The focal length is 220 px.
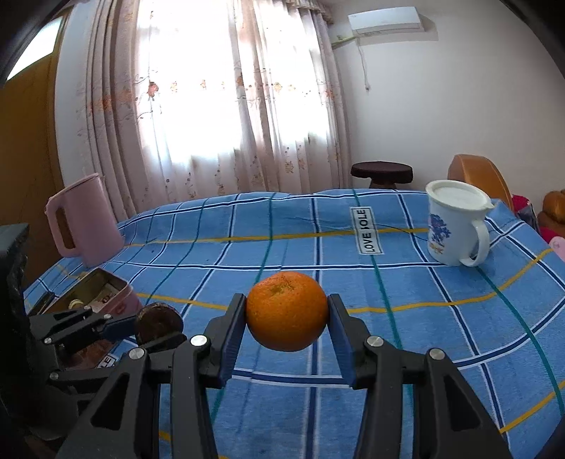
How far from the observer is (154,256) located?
1.246ft

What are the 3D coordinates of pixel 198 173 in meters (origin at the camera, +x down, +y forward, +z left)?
(-0.425, 1.205, 0.525)

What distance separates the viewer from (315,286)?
0.111 metres

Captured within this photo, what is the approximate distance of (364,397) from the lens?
0.121m

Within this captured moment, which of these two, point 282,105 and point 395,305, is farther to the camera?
point 282,105

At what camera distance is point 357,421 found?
0.105m

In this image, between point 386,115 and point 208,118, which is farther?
point 386,115

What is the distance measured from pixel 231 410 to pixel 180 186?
1.207 meters

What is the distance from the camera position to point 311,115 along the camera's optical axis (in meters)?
1.787

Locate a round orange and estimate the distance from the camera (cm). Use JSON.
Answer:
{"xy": [287, 311], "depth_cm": 9.9}

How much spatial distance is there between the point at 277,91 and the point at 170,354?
5.928ft

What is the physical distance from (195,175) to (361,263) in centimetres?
120.3

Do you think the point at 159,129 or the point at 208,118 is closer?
the point at 159,129

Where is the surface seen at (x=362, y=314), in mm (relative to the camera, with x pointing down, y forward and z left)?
(70, 196, -76)

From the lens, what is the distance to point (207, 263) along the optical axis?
0.332 m

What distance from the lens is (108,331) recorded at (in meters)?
0.113

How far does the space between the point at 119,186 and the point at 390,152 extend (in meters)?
2.412

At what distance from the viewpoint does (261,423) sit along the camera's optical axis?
11.7cm
